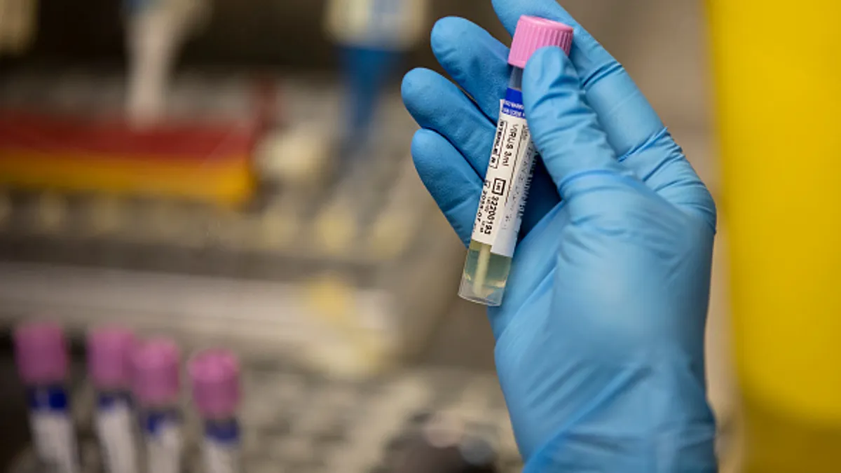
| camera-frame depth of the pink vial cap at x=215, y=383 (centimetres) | 43.1 |
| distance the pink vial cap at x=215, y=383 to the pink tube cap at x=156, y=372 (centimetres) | 2.3 |
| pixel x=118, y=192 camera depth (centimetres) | 54.2 |
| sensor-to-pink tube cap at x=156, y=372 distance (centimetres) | 43.7 |
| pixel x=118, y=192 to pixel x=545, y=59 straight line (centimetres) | 26.1 |
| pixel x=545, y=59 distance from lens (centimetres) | 34.5 |
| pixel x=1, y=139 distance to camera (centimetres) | 55.6 |
